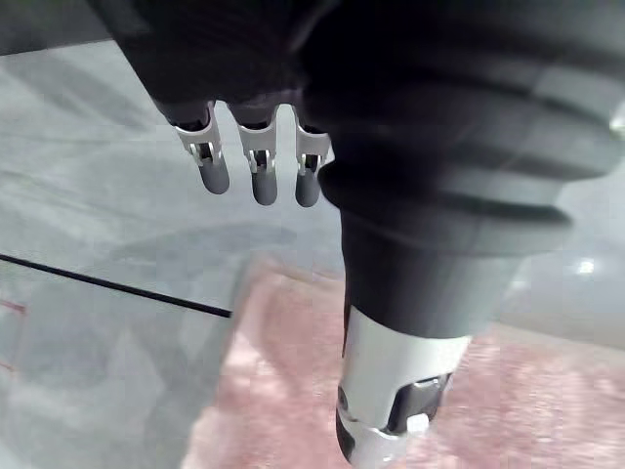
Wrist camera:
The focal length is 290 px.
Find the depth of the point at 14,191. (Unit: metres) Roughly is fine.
That's 0.28 m.
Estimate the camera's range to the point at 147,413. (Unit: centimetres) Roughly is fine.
It's about 21 cm away.
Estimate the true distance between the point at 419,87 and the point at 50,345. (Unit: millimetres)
Best guess: 322 mm.
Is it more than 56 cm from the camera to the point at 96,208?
no
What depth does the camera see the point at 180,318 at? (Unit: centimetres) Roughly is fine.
Around 21 cm.
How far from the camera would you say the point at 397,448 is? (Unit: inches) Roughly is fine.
Roughly 3 in.
